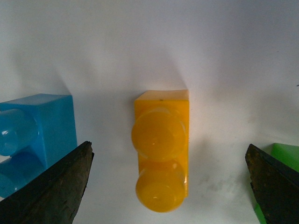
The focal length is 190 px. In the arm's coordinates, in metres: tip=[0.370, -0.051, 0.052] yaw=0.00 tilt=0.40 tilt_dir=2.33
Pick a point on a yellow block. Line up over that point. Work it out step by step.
Yellow block: at (161, 151)
Going straight down, the gripper lands at: (168, 148)
Offset right in the picture ≈ -0.003 m
Offset up in the picture ≈ 0.000 m
Picture right, in the arm's axes = (cos(yaw), sin(yaw)) = (cos(0.00), sin(0.00)) = (1.000, 0.000)
Picture up, in the arm's axes = (-sin(yaw), cos(yaw)) = (0.000, 1.000)
Move = offset right × picture right + offset up × picture up = -0.003 × (1.000, 0.000) + 0.000 × (0.000, 1.000) = (-0.003, 0.000) m
Goal = tip + move = (0.370, -0.051) + (-0.003, 0.000) = (0.367, -0.051) m
Length of the move = √((-0.003)² + 0.000²) = 0.003 m
Lined up already (within 0.02 m)? 0.003 < 0.02, so yes
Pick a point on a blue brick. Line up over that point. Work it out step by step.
Blue brick: at (32, 135)
Going straight down, the gripper lands at: (168, 148)
Offset right in the picture ≈ -0.092 m
Offset up in the picture ≈ -0.004 m
Picture right, in the arm's axes = (cos(yaw), sin(yaw)) = (cos(0.00), sin(0.00)) = (1.000, 0.000)
Picture up, in the arm's axes = (-sin(yaw), cos(yaw)) = (0.000, 1.000)
Move = offset right × picture right + offset up × picture up = -0.092 × (1.000, 0.000) + (-0.004) × (0.000, 1.000) = (-0.092, -0.004) m
Goal = tip + move = (0.370, -0.051) + (-0.092, -0.004) = (0.278, -0.055) m
Length of the move = √((-0.092)² + (-0.004)²) = 0.092 m
Lined up already (within 0.02 m)? 0.092 ≥ 0.02, so no
